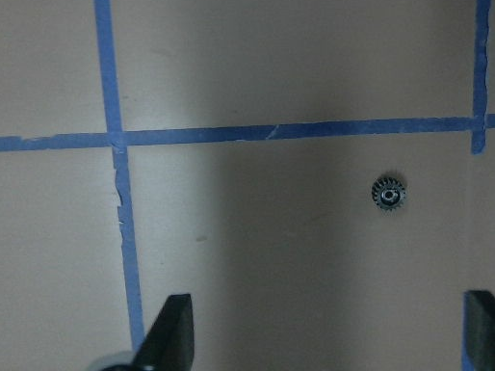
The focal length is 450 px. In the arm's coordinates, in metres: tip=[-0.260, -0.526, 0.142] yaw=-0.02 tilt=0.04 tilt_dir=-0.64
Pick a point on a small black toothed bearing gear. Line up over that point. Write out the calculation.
Small black toothed bearing gear: pixel (388, 190)
Going straight down, the gripper lands at: (304, 195)
Offset right in the image ~ 0.058 m
Offset up in the image ~ 0.003 m
Image right, in the arm's axes = (cos(yaw), sin(yaw)) = (cos(-0.02), sin(-0.02)) = (1.000, -0.020)
Image up, in the arm's axes = (-sin(yaw), cos(yaw)) = (0.020, 1.000)
Move = offset right * image right + offset up * image up = 0.058 * (1.000, -0.020) + 0.003 * (0.020, 1.000) = (0.058, 0.002) m
Target = tip + move = (-0.260, -0.526) + (0.058, 0.002) = (-0.202, -0.524) m
Length of the move = sqrt(0.058**2 + 0.002**2) = 0.058 m
Lined up to begin with (within 0.02 m)? 0.058 >= 0.02, so no
